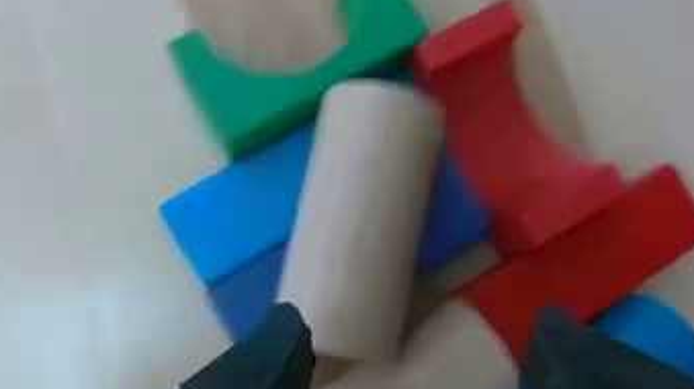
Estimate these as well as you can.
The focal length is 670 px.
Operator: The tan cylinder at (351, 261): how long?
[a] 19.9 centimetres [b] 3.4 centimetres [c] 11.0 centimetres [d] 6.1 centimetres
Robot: [d] 6.1 centimetres
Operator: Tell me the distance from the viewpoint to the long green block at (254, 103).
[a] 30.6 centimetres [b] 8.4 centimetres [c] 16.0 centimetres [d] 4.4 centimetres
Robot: [c] 16.0 centimetres
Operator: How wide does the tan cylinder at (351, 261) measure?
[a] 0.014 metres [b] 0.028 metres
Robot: [b] 0.028 metres
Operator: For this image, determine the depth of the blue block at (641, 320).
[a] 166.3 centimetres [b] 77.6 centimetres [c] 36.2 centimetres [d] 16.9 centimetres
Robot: [d] 16.9 centimetres
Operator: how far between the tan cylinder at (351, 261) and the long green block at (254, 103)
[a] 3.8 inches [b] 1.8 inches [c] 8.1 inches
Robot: [b] 1.8 inches
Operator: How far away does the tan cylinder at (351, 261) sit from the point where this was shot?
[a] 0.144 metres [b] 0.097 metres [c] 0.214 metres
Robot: [a] 0.144 metres
